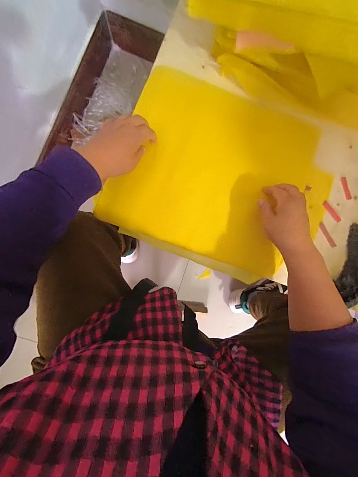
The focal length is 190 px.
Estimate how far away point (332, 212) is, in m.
0.388
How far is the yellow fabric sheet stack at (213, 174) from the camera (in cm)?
37.2
